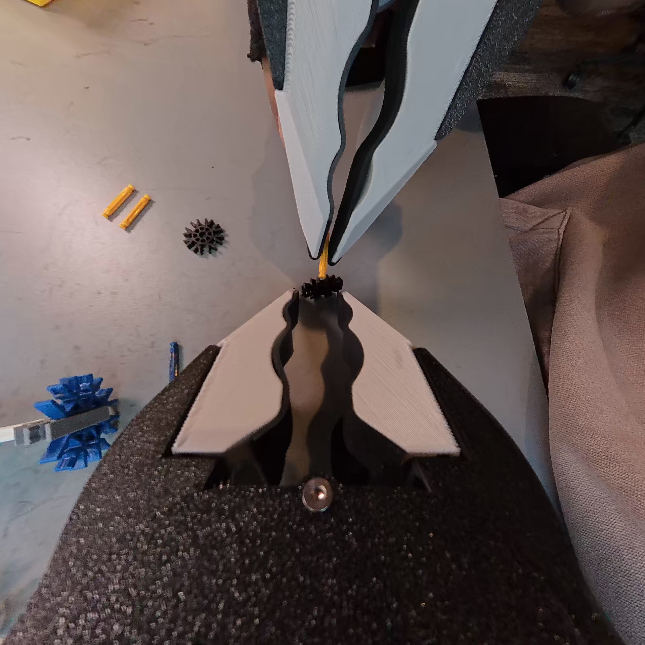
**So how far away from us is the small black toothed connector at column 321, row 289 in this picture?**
14.5 centimetres

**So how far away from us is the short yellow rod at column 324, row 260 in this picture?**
13.7 centimetres

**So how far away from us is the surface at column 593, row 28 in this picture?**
143.4 centimetres

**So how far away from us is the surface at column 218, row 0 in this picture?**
22.3 centimetres

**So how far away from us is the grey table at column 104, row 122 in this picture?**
18.3 centimetres

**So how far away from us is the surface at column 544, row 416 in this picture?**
14.6 centimetres

